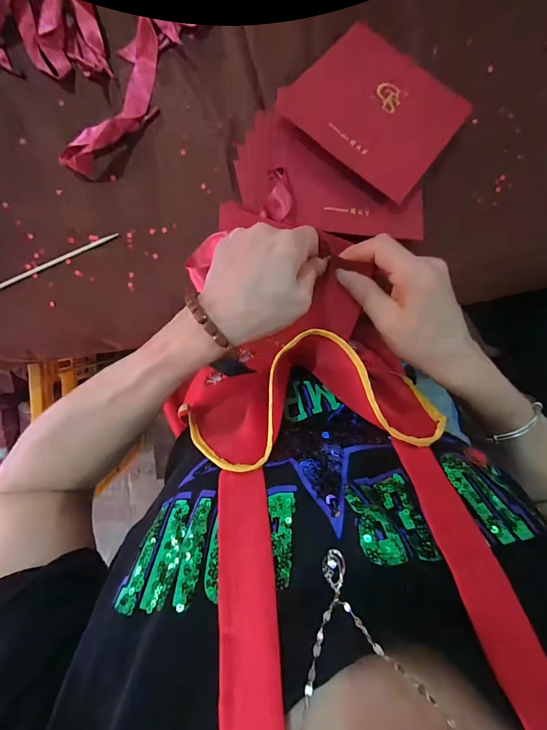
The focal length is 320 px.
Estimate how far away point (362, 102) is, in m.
0.293
